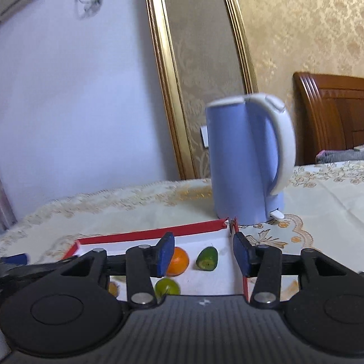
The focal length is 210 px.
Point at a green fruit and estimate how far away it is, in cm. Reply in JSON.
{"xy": [206, 258], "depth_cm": 28.3}
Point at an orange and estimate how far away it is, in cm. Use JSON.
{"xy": [178, 261], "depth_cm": 28.5}
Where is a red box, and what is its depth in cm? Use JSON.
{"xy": [150, 233], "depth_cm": 36.3}
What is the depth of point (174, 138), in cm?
87.8
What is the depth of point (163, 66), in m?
0.767
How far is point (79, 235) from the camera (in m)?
0.453
